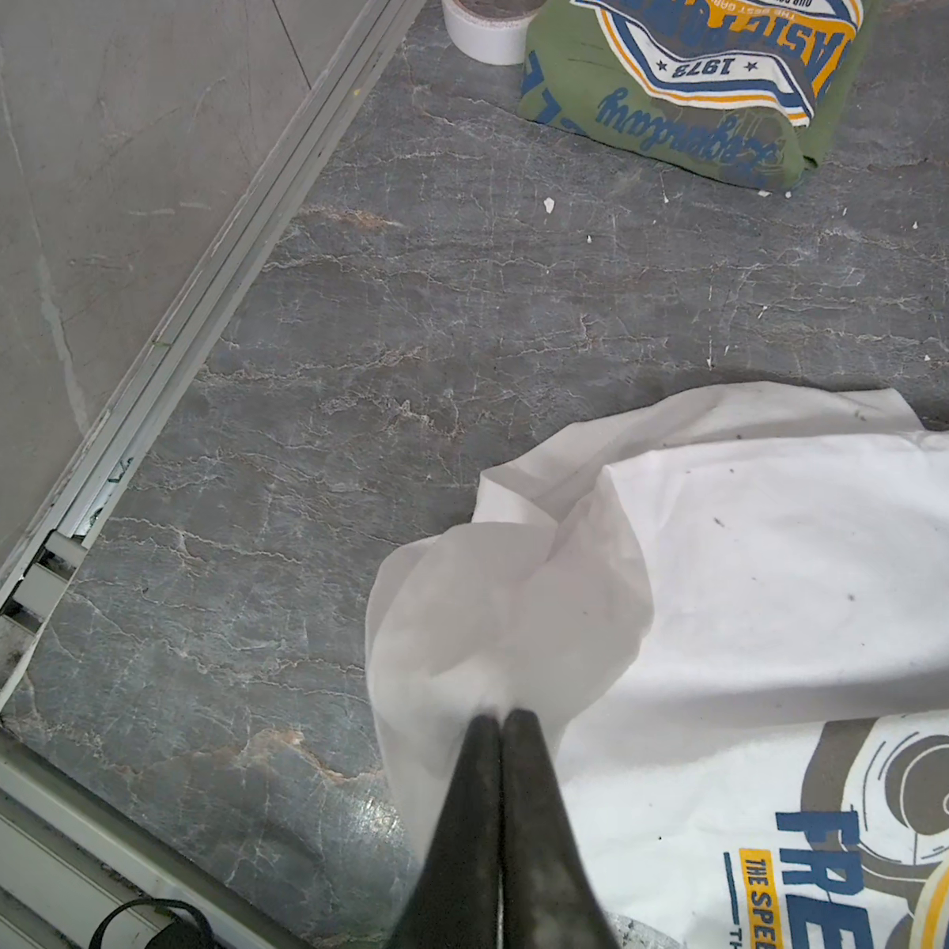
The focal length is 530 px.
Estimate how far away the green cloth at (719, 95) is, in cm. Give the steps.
True span ≈ 19.1 cm
Edge pixels: (521, 95), (847, 95)
Span in pixels = 847 − 521 = 326 px
Depth = focal length × true span ÷ span in pixels = 530 × 19.1 ÷ 326 = 31.1 cm
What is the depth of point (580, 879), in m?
0.063
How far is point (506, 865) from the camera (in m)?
0.067
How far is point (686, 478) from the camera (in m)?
0.246
